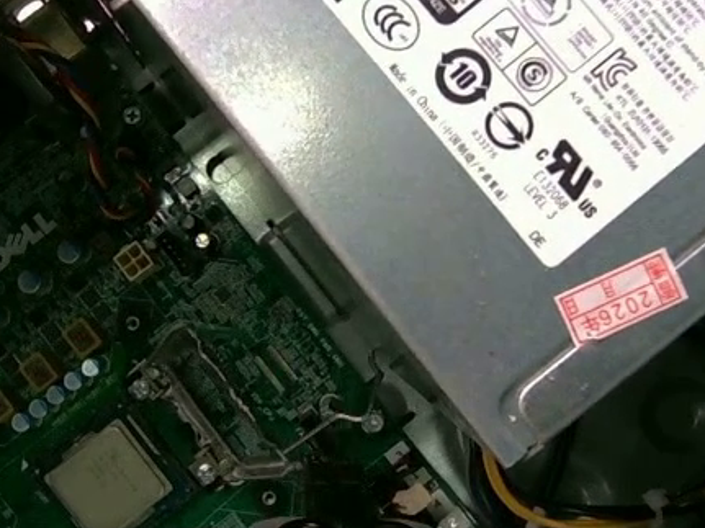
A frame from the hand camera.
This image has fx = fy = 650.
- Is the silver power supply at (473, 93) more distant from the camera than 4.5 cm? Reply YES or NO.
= YES
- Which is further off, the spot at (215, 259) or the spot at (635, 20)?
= spot at (215, 259)
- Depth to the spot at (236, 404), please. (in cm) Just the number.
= 21.6
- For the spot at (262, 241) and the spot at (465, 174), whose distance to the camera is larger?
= spot at (262, 241)
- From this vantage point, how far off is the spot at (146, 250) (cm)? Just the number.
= 21.4
